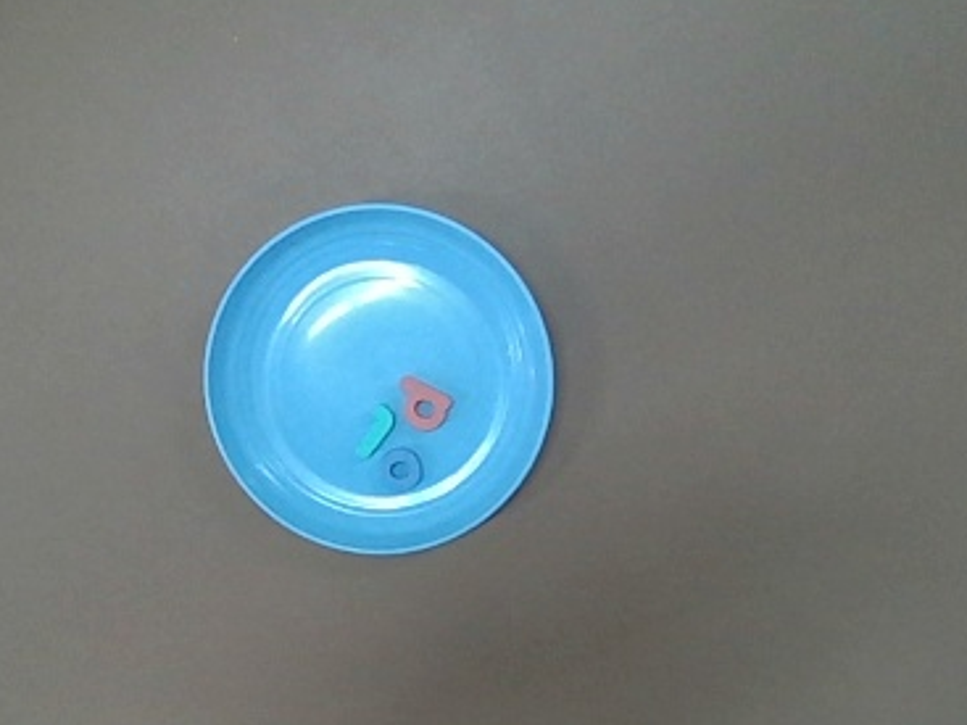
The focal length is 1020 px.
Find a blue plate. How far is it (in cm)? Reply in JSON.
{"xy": [291, 315], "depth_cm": 59.3}
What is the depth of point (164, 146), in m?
0.59
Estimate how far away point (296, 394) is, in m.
0.60
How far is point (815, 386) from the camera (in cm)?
57.4
